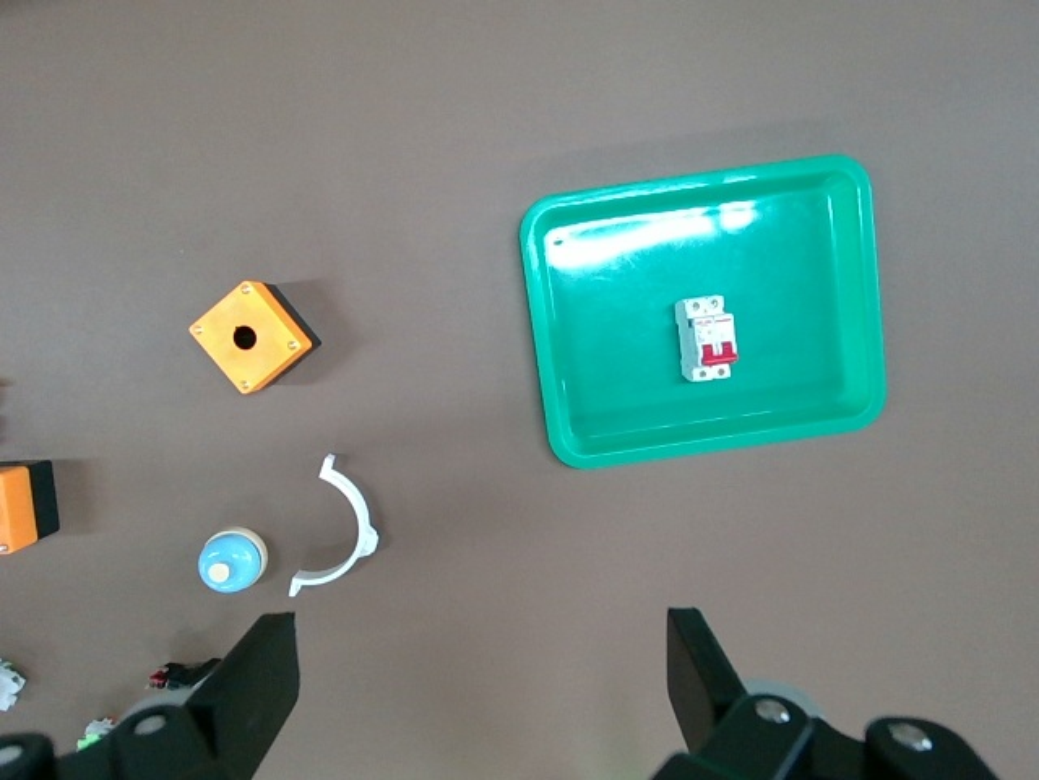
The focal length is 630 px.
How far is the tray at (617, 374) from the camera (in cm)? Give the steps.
Actual size ≈ 33.2 cm
Edges: (534, 337), (881, 287)
Size in pixels = √((881 − 534)² + (337 − 287)²) = 351 px
Distance from the camera = focal length × actual size / size in pixels = 630 × 33.2 / 351 = 59.6 cm
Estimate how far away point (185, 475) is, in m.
0.642
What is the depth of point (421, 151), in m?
0.602
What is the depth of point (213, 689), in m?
0.115
